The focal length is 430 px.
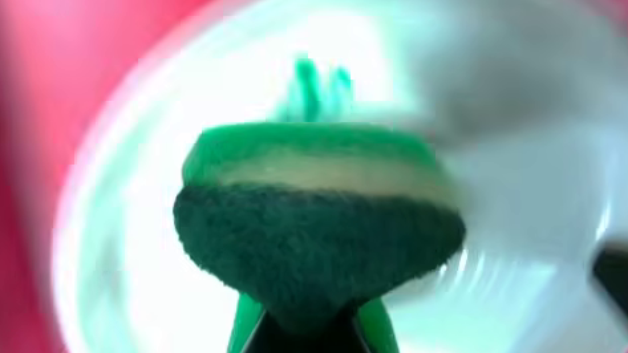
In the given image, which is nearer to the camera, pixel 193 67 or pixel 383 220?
pixel 383 220

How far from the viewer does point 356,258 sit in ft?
0.271

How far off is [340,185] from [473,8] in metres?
0.072

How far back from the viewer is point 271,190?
0.080 metres

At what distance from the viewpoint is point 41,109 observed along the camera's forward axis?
11.5 cm

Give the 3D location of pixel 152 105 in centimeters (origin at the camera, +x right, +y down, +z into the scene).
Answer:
(-4.4, -1.9, 11.5)

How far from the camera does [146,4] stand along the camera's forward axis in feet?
0.359

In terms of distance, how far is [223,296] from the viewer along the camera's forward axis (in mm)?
140

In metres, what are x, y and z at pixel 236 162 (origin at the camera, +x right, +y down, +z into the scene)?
(-0.015, -0.003, 0.085)

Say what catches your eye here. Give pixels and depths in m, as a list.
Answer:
- green sponge (316, 218): 0.081 m

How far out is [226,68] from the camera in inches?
4.46

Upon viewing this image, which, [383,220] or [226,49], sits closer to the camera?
[383,220]

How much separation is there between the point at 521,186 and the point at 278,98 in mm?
88

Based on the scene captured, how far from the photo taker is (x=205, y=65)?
0.113 m

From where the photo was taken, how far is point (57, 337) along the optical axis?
0.459 ft

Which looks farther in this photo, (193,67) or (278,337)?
(193,67)

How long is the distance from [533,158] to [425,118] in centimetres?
4.2

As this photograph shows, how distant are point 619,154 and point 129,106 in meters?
0.161
